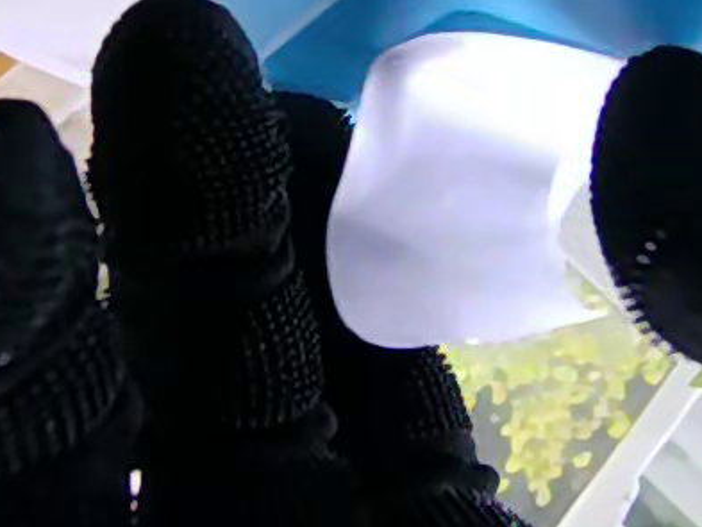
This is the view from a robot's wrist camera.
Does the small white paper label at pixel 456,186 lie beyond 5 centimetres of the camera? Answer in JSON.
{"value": true}
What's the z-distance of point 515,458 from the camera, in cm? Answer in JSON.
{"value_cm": 50.6}
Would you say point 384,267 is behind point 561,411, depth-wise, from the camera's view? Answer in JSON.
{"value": false}
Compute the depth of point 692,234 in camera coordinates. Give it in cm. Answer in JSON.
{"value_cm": 7.8}
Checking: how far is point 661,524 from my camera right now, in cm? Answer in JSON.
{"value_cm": 52.2}
